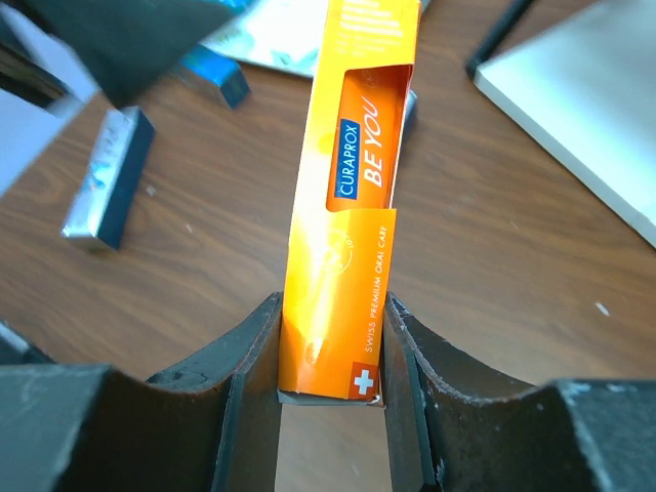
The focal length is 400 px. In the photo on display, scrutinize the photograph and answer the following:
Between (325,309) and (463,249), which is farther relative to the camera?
(463,249)

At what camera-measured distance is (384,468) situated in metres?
0.326

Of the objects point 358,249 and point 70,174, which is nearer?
point 358,249

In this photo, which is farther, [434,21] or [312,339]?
[434,21]

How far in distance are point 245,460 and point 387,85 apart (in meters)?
0.134

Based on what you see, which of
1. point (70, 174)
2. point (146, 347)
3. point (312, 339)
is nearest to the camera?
point (312, 339)

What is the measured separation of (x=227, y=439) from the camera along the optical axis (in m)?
0.065

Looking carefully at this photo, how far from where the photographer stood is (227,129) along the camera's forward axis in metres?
0.528

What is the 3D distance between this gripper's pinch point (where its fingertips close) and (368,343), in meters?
0.029

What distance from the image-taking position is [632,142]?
37.7 centimetres

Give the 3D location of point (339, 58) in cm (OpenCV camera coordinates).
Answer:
(0.1, -7.1, 14.6)

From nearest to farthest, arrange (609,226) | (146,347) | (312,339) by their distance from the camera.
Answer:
1. (312,339)
2. (609,226)
3. (146,347)

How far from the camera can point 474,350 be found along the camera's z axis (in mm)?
352

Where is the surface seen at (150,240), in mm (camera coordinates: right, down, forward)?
(-219, -14, 473)

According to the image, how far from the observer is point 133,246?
1.556ft

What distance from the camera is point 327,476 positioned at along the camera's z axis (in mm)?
332

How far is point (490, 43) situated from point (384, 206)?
40.9cm

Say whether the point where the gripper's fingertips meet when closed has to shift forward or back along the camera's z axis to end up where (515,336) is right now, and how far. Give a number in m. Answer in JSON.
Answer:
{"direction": "forward", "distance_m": 0.201}

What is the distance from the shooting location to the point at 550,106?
41.2cm

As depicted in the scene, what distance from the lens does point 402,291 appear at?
0.388 metres

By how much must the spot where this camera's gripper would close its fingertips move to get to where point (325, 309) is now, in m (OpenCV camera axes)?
(-0.002, -0.001, -0.026)

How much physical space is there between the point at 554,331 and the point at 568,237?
0.094 meters

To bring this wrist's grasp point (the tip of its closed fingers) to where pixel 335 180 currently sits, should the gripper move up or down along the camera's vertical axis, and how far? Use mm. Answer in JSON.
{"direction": "up", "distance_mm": 42}

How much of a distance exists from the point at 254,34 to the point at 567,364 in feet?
1.910

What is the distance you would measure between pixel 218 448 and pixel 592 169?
0.420m

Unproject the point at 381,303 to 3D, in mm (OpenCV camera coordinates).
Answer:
(15, 16, 129)

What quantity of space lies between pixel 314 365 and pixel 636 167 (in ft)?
1.280
